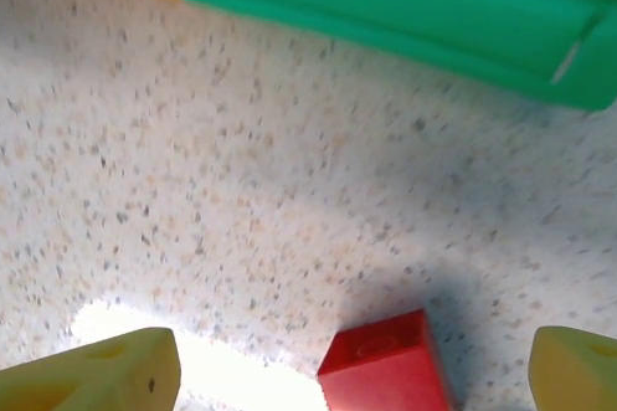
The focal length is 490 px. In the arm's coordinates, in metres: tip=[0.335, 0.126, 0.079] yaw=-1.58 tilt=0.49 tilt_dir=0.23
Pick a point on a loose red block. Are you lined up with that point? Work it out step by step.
Loose red block: pixel (391, 396)
Where the gripper would land: (379, 277)
Offset right in the image: about 0.005 m
Offset up in the image: about -0.025 m
Image right, in the arm's axes = (cos(yaw), sin(yaw)) = (cos(-1.58), sin(-1.58)) = (-0.009, -1.000)
Image up, in the arm's axes = (-sin(yaw), cos(yaw)) = (1.000, -0.009)
Move = offset right * image right + offset up * image up = 0.005 * (-0.009, -1.000) + (-0.025) * (1.000, -0.009) = (-0.025, -0.005) m
New position = tip + move = (0.335, 0.126) + (-0.025, -0.005) = (0.310, 0.121) m
Distance to move = sqrt((-0.025)^2 + (-0.005)^2) = 0.025 m
Lined up (within 0.02 m)? 0.025 >= 0.02, so no
